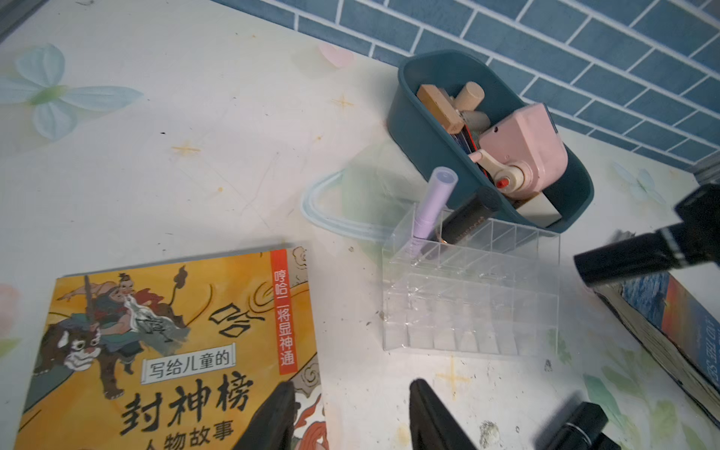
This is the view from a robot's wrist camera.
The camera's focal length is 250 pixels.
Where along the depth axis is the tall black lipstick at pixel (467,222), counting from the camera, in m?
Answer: Depth: 0.20 meters.
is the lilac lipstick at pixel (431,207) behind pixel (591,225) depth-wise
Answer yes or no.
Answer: No
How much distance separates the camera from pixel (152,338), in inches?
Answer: I'd say 7 inches.
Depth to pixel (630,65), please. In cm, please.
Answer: Close to 41 centimeters.
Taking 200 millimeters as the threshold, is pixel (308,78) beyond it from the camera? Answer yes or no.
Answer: Yes
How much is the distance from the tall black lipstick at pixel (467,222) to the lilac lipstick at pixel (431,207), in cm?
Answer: Around 4 centimeters.
